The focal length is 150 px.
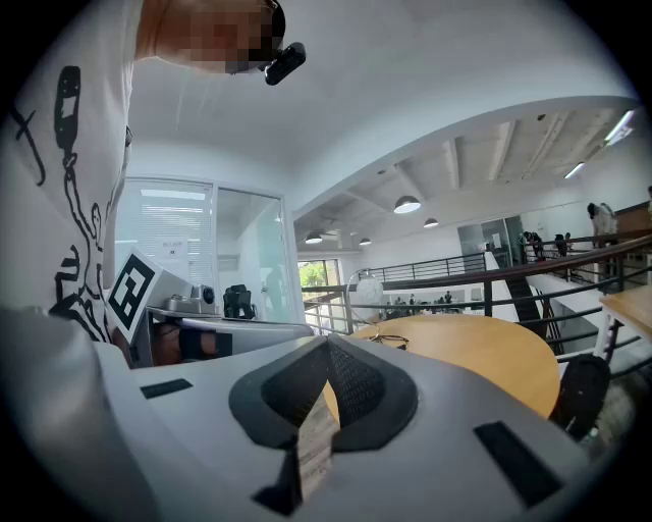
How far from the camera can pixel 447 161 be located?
3.155 m

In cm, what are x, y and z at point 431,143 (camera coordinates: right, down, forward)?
(96.1, -107.9, 104.8)

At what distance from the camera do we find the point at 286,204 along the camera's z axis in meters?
2.188

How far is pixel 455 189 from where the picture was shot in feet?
14.353

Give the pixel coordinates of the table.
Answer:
[479,348]

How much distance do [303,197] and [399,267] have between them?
5486 mm

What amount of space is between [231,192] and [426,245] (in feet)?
21.427

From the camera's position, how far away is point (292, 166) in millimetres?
2346

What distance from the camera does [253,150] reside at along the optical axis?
1.865 metres

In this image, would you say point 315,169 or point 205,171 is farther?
point 315,169

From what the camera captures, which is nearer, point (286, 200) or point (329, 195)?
point (329, 195)

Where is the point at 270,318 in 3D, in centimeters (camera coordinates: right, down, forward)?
(-101.8, 104.9, 259.3)

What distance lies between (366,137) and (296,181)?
1.243m

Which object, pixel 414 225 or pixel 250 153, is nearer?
pixel 250 153

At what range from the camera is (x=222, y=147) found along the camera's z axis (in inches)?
61.73

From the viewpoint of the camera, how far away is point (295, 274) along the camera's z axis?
213.7 centimetres

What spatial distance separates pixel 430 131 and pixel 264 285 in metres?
3.088

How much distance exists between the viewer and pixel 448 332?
65.5 centimetres
